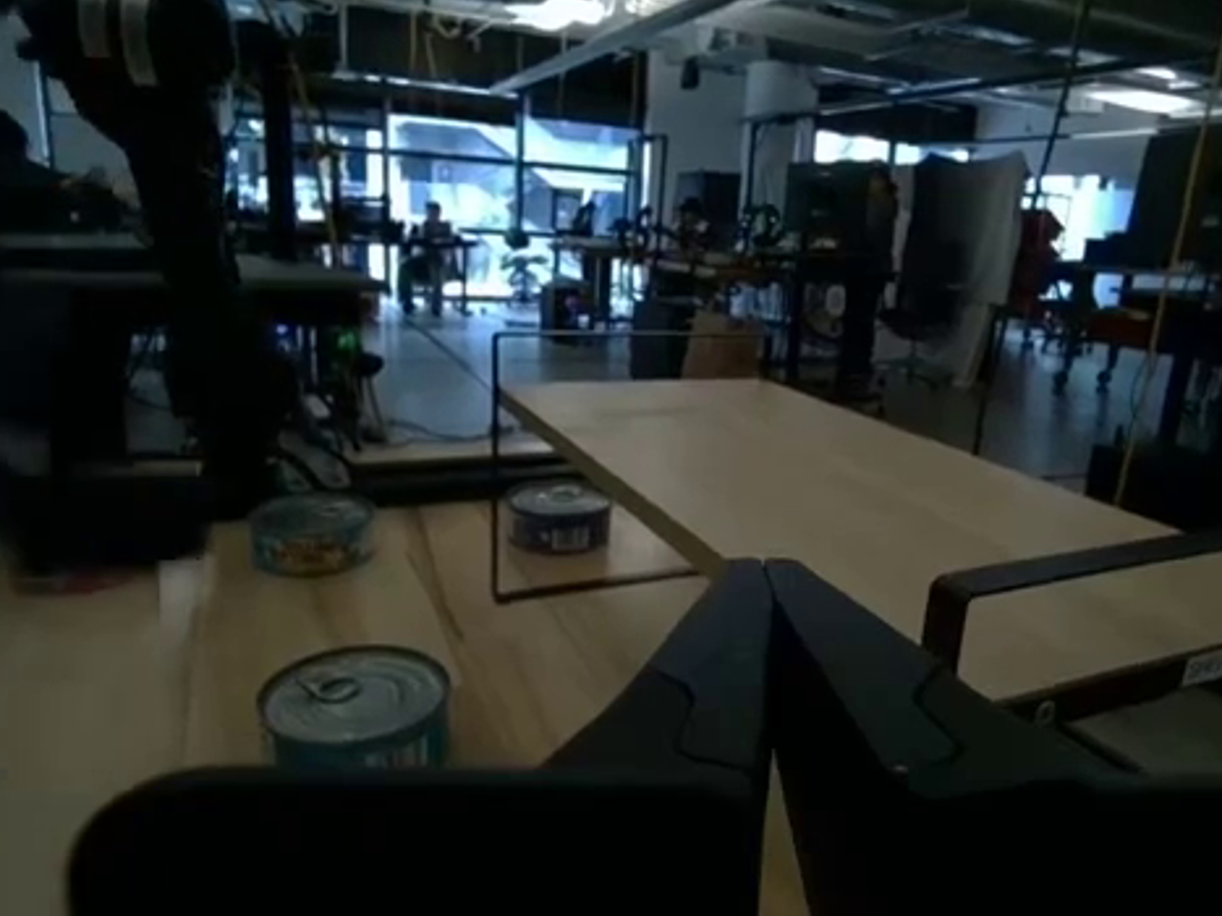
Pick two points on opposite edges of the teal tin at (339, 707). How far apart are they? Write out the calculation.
True span ≈ 8.2 cm
Opposite edges: (260, 707), (446, 707)
Span in the image = 446 - 260 = 186 px
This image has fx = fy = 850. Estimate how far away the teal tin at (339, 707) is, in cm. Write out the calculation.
Distance from the camera = focal length * true span / span in the image = 850 * 8.2 / 186 = 37.5 cm
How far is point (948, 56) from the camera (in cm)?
411.7
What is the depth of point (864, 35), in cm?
403.5
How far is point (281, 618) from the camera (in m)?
0.52
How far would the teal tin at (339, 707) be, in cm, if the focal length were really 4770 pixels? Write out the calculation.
Distance from the camera = focal length * true span / span in the image = 4770 * 8.2 / 186 = 210.3 cm
